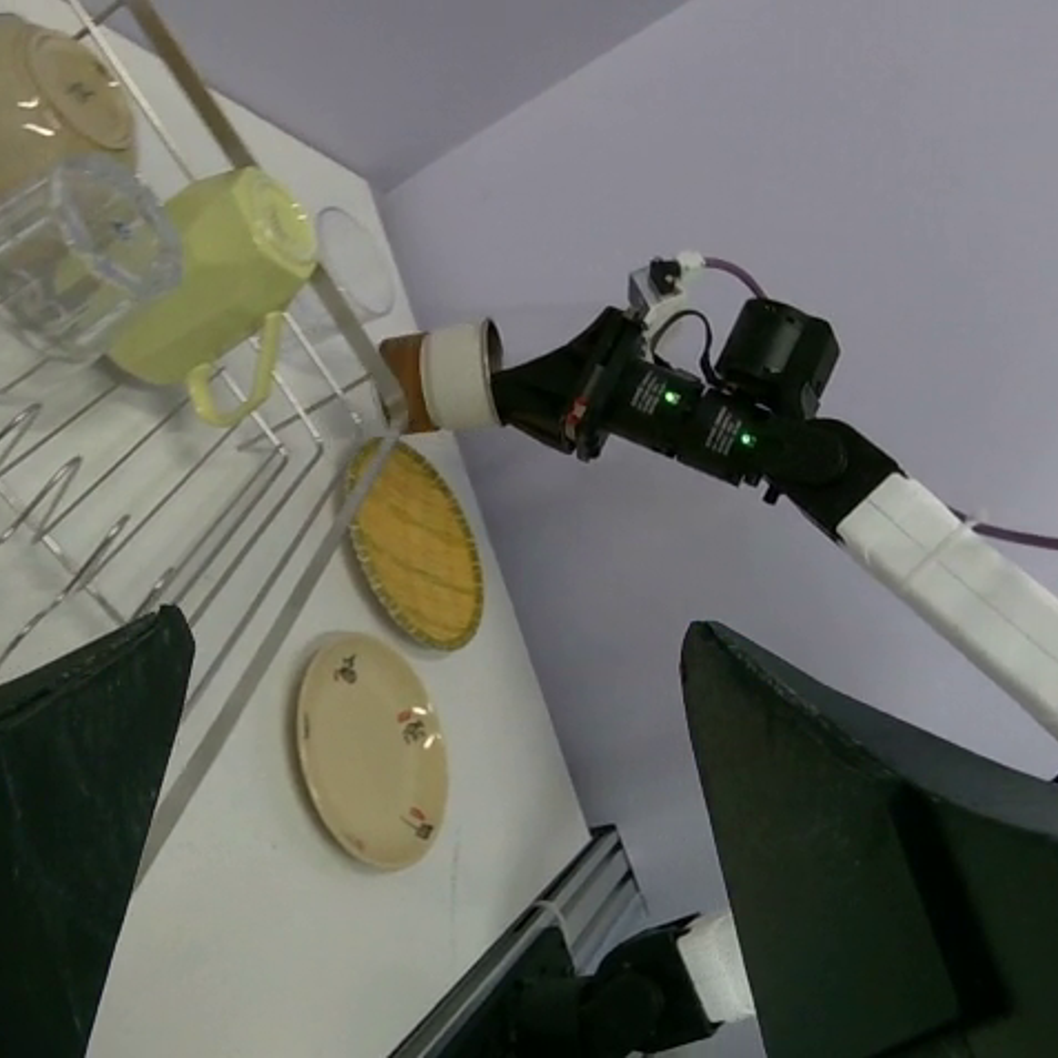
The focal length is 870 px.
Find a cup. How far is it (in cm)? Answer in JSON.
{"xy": [251, 242], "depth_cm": 41.9}
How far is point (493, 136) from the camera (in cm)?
88.5
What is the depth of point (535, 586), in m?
0.89
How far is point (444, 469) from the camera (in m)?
0.82
